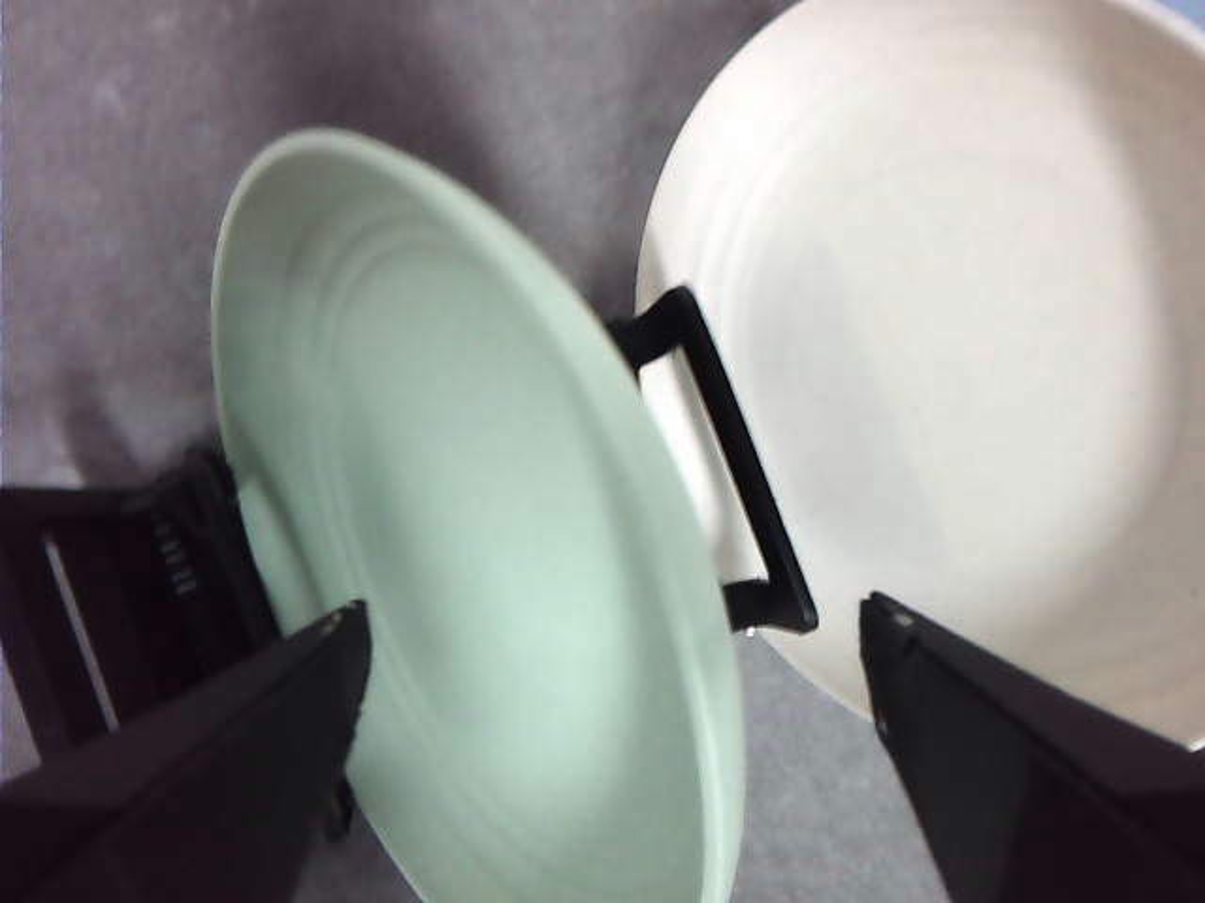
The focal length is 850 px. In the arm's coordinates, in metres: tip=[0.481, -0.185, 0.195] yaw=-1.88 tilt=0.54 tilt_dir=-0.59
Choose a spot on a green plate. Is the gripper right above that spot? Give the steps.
Green plate: at (449, 459)
Where the gripper would land: (576, 615)
Gap right in the image ≈ -0.028 m
Gap up in the image ≈ 0.036 m
Image right, in the arm's axes = (cos(yaw), sin(yaw)) = (cos(-1.88), sin(-1.88)) = (-0.304, -0.953)
Image up, in the arm's axes = (-sin(yaw), cos(yaw)) = (0.953, -0.304)
Move = gap right × image right + gap up × image up = -0.028 × (-0.304, -0.953) + 0.036 × (0.953, -0.304) = (0.043, 0.016) m
New position = tip + move = (0.481, -0.185) + (0.043, 0.016) = (0.524, -0.169) m
Distance to move = √(0.043² + 0.016²) = 0.046 m
Lined up (within 0.02 m)? 0.046 ≥ 0.02, so no
